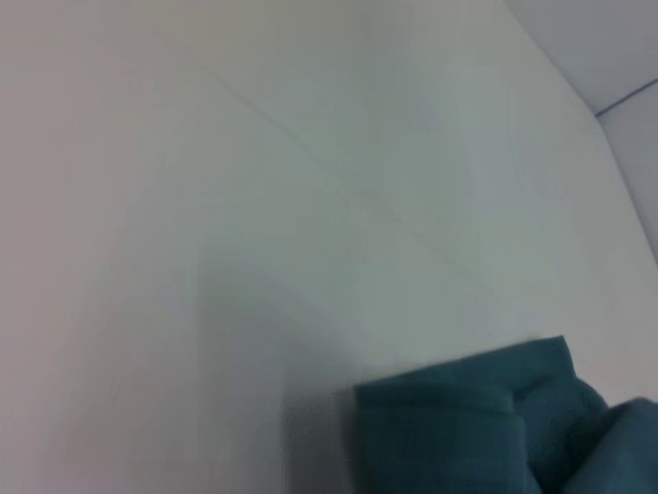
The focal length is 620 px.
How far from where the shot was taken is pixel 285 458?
20.5cm

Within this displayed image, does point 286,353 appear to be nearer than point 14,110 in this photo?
No

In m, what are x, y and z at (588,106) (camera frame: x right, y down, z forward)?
(0.416, -0.227, 0.989)

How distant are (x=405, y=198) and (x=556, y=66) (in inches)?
26.89

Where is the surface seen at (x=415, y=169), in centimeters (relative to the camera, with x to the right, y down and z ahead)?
(5.9, -5.2, 39.4)

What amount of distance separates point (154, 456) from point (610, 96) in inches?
38.98

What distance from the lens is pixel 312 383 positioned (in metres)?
0.23

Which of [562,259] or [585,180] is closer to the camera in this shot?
[562,259]

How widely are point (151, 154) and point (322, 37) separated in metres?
0.19

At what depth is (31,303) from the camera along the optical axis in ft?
0.54

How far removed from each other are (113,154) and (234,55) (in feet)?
0.35

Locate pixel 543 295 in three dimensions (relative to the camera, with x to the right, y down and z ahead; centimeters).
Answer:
(16.1, 3.2, 46.0)

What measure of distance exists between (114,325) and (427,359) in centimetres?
16.3

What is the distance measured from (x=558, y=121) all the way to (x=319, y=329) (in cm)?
63.4

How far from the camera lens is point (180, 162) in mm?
233

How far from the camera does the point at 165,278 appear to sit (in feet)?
0.66

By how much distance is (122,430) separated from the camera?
0.17 meters

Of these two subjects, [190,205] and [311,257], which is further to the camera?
[311,257]

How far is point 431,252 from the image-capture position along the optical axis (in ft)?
1.17

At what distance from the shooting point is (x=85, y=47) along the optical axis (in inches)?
8.81

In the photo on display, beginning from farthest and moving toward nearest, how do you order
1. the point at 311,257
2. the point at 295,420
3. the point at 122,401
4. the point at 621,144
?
the point at 621,144 > the point at 311,257 > the point at 295,420 > the point at 122,401

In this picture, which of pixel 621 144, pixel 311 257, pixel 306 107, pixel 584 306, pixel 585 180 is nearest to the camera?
pixel 311 257

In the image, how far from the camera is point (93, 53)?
0.23 m
